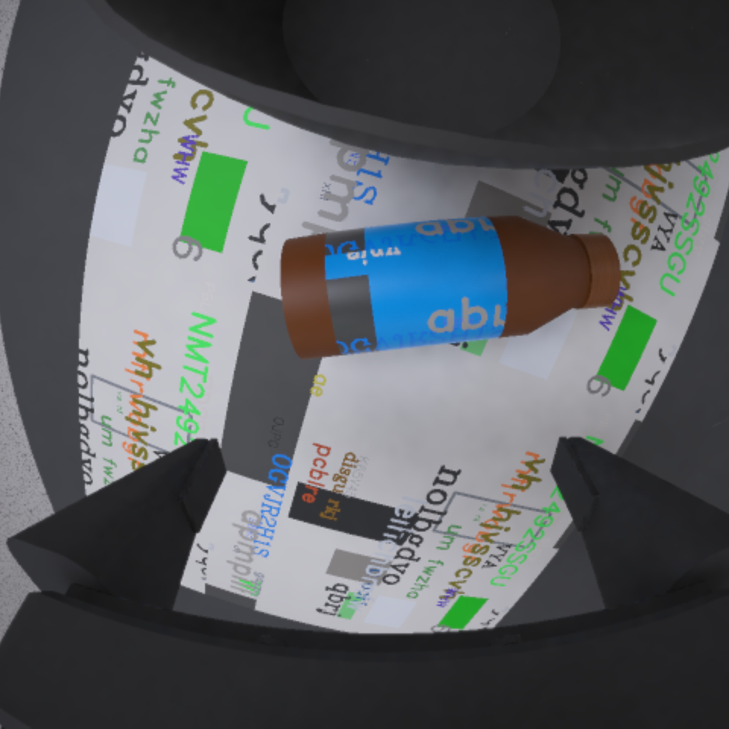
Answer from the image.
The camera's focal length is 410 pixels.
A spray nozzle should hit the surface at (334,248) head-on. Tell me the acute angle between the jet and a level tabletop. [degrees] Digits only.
38
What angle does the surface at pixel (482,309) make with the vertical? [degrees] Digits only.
74
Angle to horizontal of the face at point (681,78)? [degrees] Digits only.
81
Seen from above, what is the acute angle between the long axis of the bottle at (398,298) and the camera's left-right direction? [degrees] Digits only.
8
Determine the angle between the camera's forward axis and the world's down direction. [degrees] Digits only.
21
